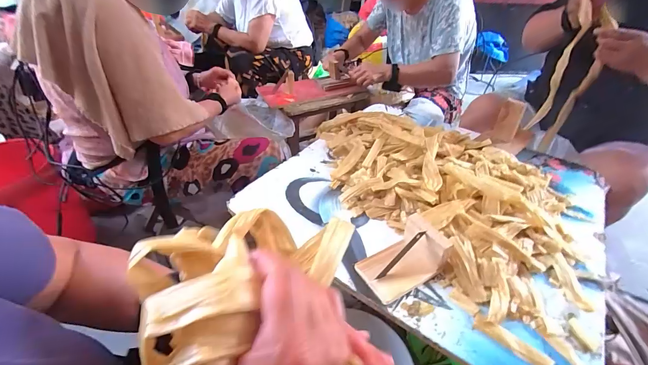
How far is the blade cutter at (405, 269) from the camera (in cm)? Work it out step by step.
Edges: (373, 293), (441, 232)
Real span across the view ≈ 13.2 cm
Span in pixels = √((441 − 373)² + (293 − 232)²) = 91 px
Focal length ≈ 310 px
Distance = focal length × real span ÷ span in pixels = 310 × 13.2 ÷ 91 = 45.0 cm
